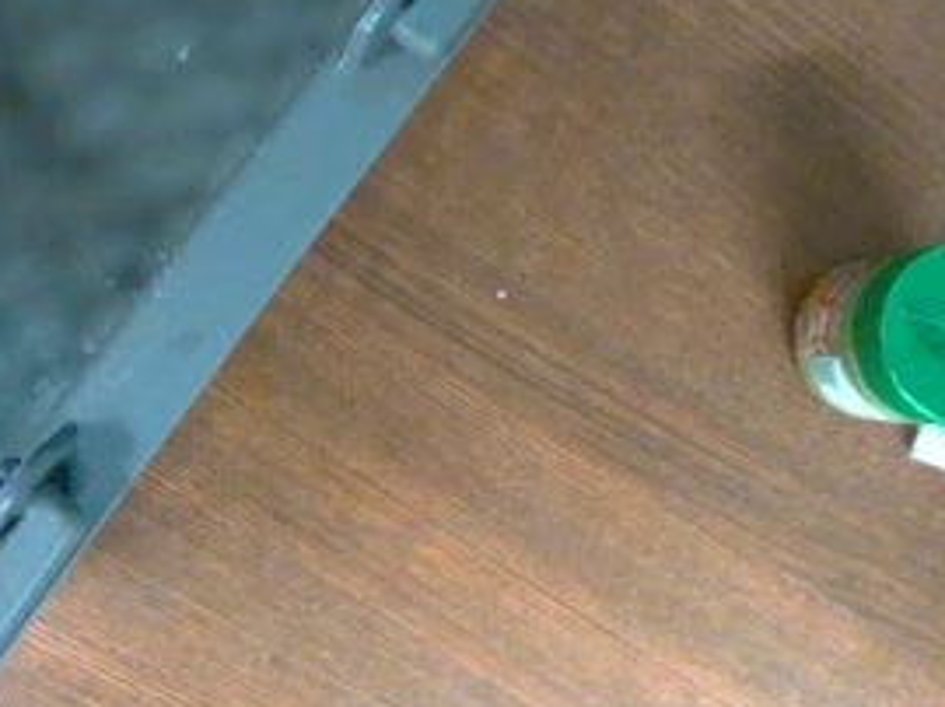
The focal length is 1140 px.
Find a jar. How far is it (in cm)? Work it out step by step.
Pixel: (925, 334)
Edges: (916, 255), (930, 423)
Apparent size = sqrt((930 - 916)**2 + (423 - 255)**2) = 169 px
Actual size ~ 6.0 cm
Depth = focal length * actual size / apparent size = 1140 * 6.0 / 169 = 40.5 cm
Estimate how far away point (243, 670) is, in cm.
44.4
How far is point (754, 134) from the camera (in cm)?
48.9
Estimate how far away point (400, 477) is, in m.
0.46
